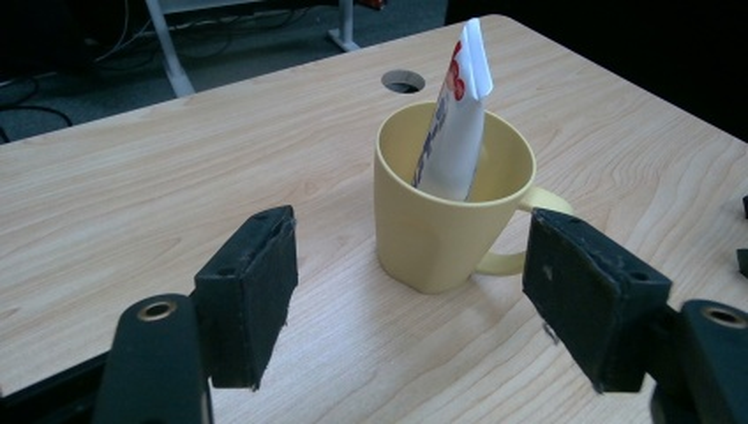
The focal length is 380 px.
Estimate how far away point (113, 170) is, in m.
0.316
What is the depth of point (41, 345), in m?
0.223
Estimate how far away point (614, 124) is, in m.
0.407
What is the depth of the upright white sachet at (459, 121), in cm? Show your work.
Physical span: about 7.3 cm
Opposite edges: (438, 197), (483, 41)
Span in the image = sqrt((483 - 438)^2 + (197 - 41)^2) = 162 px
Distance from the camera = focal length * physical span / span in the image = 380 * 7.3 / 162 = 17.1 cm
